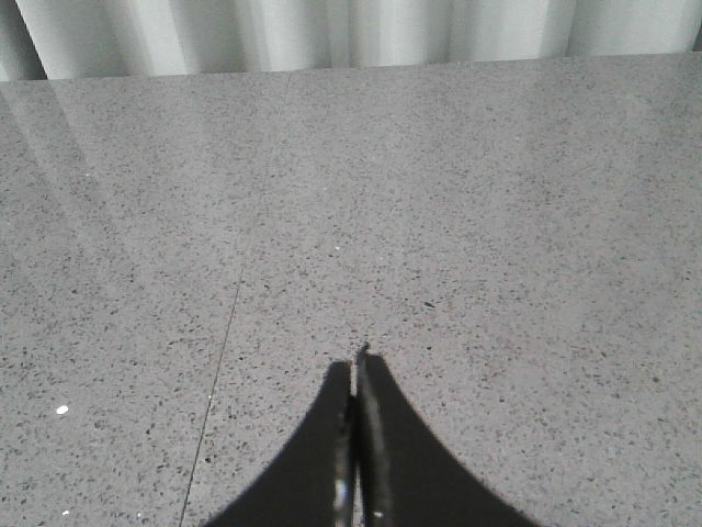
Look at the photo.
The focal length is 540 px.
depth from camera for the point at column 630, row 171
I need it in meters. 0.432
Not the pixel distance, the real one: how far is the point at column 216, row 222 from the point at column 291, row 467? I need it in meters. 0.350
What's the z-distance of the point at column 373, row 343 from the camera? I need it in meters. 0.316
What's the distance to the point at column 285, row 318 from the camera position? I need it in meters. 0.333
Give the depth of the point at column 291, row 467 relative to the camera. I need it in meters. 0.074
